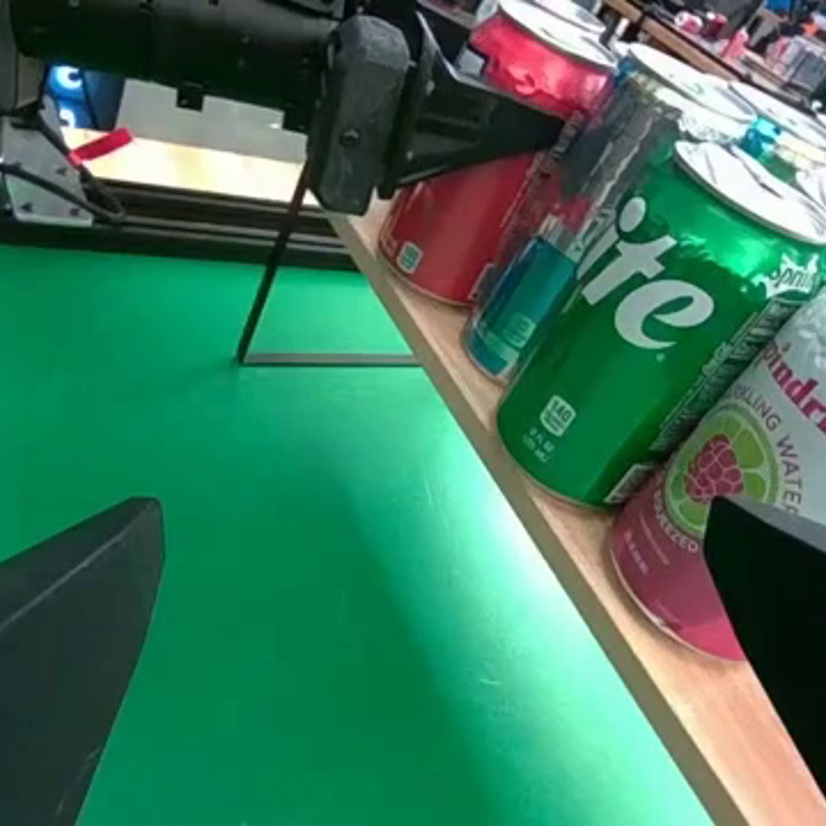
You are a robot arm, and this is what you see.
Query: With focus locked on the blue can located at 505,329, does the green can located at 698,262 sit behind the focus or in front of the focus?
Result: In front of the focus
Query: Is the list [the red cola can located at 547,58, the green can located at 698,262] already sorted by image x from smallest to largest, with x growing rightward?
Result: Yes
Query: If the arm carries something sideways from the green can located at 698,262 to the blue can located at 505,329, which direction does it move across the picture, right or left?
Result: Left
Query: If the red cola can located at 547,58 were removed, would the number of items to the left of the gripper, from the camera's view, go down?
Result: No
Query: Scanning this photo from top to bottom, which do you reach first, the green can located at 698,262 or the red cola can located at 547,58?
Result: The red cola can
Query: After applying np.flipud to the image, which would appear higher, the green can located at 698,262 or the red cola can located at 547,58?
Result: The green can
